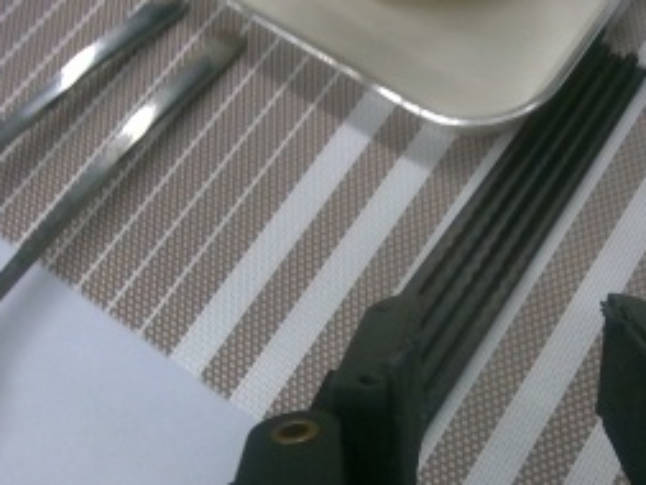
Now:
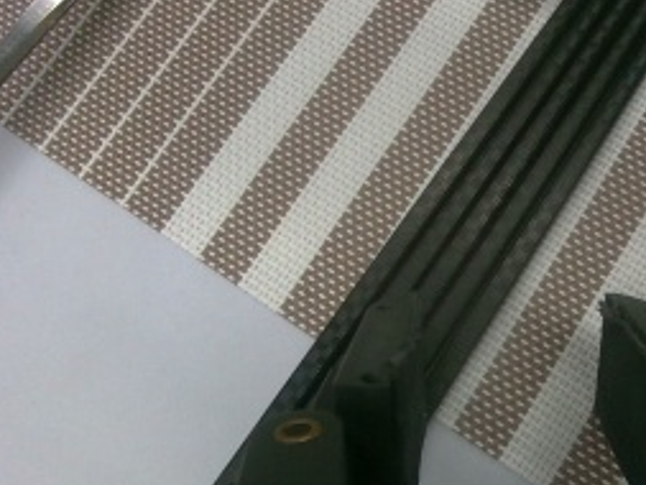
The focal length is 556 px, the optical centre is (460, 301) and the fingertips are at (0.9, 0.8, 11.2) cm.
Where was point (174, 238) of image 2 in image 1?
[180, 361]
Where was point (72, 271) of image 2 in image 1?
[97, 388]
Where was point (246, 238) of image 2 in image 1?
[236, 362]
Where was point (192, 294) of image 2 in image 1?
[192, 407]
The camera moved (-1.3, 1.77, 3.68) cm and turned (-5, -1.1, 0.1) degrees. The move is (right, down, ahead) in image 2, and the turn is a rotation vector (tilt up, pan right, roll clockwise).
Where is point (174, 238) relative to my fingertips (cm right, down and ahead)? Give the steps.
In image 1: (180, 361)
Lens distortion: small
With the camera's turn undone = (180, 361) rotated by (5, 1.1, -0.1) degrees = (195, 312)
Shift in y = 312 - 238 = 74 px
Pixels from centre = 312 - 301 = 11 px
Depth = (focal length × move down - pixels from centre × move ahead) / shift = (556 × 1.77 - 11 × 3.68) / 74 = (984.12 - 40.48) / 74 = 943.64 / 74 = 12.8 cm
Right of the camera = (x - centre x) × depth / focal length = (174 - 460) × 12.8 / 556 = -6.6 cm
Down from the camera = (y - centre y) × depth / focal length = (238 - 301) × 12.8 / 556 = -1.5 cm
From the fingertips = (right, down, depth) - fingertips = (-6.6, -1.5, 12.8) - (0.9, 0.8, 11.2) = (-7.5, -2.3, 1.6) cm
Would closing now pinch that exact spot? no
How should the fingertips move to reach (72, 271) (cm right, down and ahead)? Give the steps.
In image 1: (97, 388)
Lens distortion: small
With the camera's turn undone = (97, 388) rotated by (5, 1.1, -0.1) degrees = (116, 339)
Shift in y = 339 - 271 = 68 px
Pixels from centre = 339 - 301 = 38 px
Depth = (focal length × move down - pixels from centre × move ahead) / shift = (556 × 1.77 - 38 × 3.68) / 68 = (984.12 - 139.84) / 68 = 844.28 / 68 = 12.4 cm
Right of the camera = (x - centre x) × depth / focal length = (72 - 460) × 12.4 / 556 = -8.7 cm
Down from the camera = (y - centre y) × depth / focal length = (271 - 301) × 12.4 / 556 = -0.7 cm
From the fingertips = (right, down, depth) - fingertips = (-8.7, -0.7, 12.4) - (0.9, 0.8, 11.2) = (-9.6, -1.5, 1.2) cm
Would closing now pinch that exact spot? no
